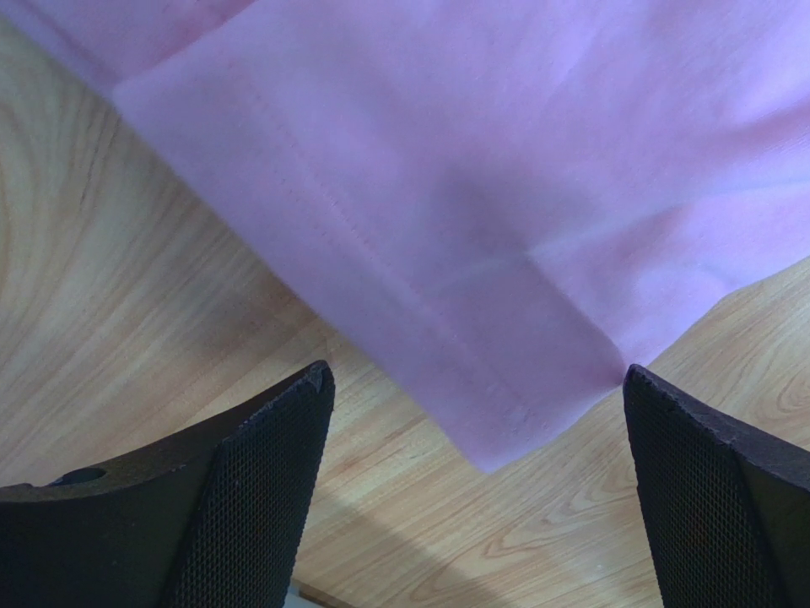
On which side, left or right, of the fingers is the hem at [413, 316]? Left.
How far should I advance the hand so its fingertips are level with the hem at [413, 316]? 0.5 inches.
